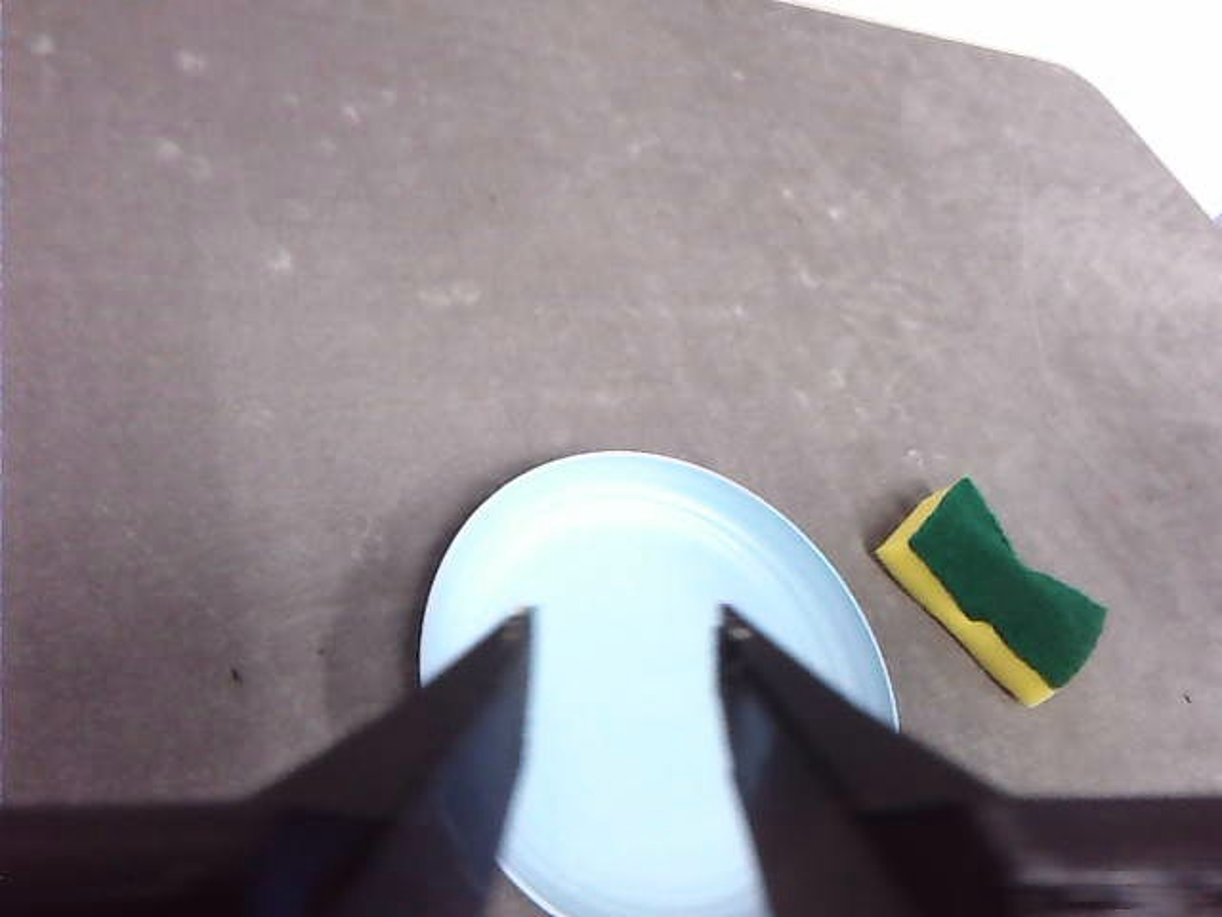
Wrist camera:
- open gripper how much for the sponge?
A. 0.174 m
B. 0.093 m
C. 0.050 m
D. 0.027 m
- C.
